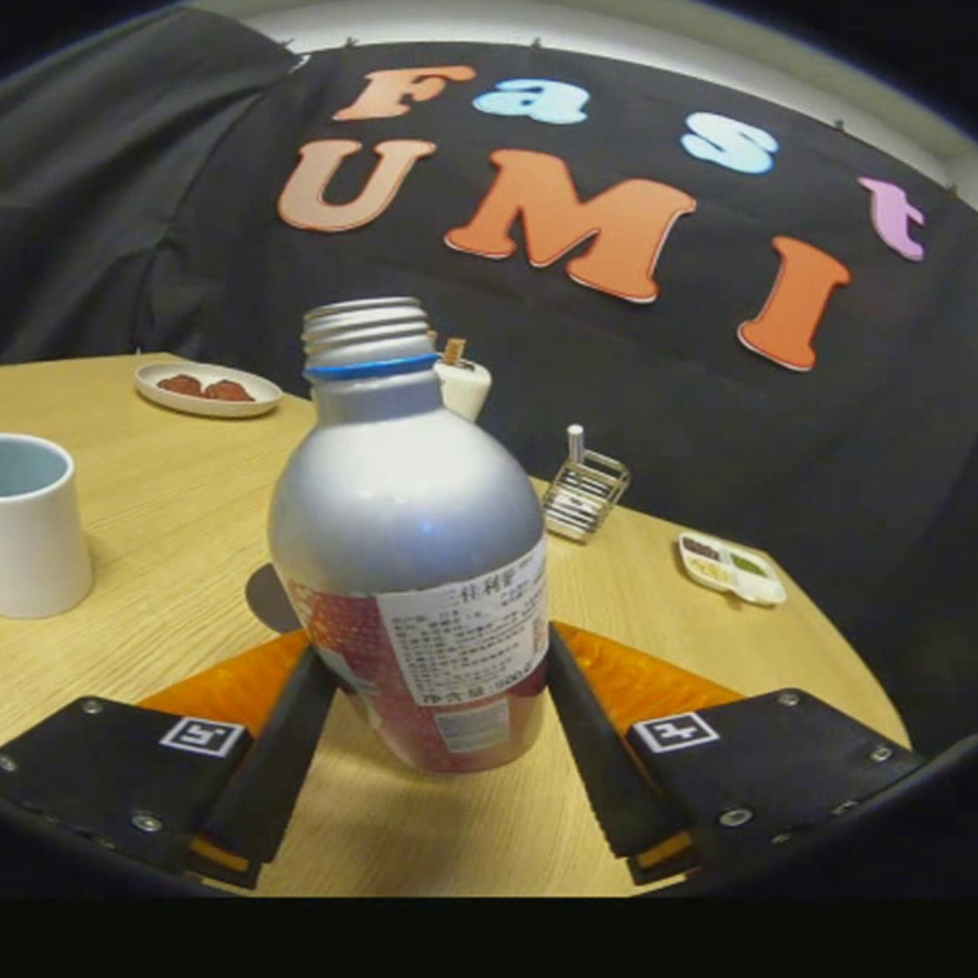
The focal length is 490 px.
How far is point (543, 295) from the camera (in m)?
0.753
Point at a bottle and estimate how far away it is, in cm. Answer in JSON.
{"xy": [408, 513], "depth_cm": 9.6}
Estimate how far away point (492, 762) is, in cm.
13.2
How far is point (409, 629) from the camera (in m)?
0.099
